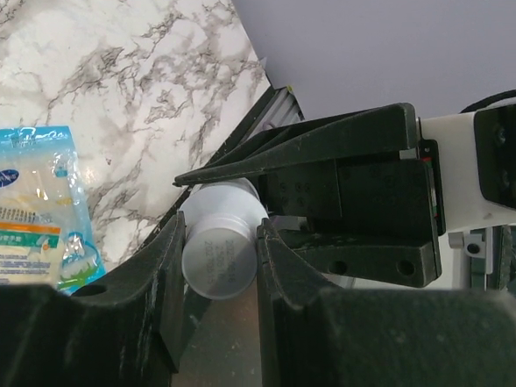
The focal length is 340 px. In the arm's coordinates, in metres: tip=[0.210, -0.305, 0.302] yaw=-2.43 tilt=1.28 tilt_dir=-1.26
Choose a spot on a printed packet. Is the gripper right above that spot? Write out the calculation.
Printed packet: at (27, 233)
Where the gripper would land: (226, 223)
Gap right in the image ≈ 0.017 m (measured parallel to the ground, though from here the point appears left of the landing spot)
Gap up in the image ≈ 0.006 m (measured parallel to the ground, though from here the point appears below the landing spot)
Image right, in the arm's axes = (cos(yaw), sin(yaw)) = (cos(-2.43), sin(-2.43)) = (-0.757, -0.653)
Image up, in the arm's axes = (-sin(yaw), cos(yaw)) = (0.653, -0.757)
Move = gap right · image right + gap up · image up = 0.017 · (-0.757, -0.653) + 0.006 · (0.653, -0.757) = (-0.009, -0.016) m
Goal = tip + move = (0.210, -0.305) + (-0.009, -0.016) = (0.201, -0.321) m
Length of the move = √((-0.009)² + (-0.016)²) = 0.018 m
Lined up (within 0.02 m)? 0.018 < 0.02, so yes
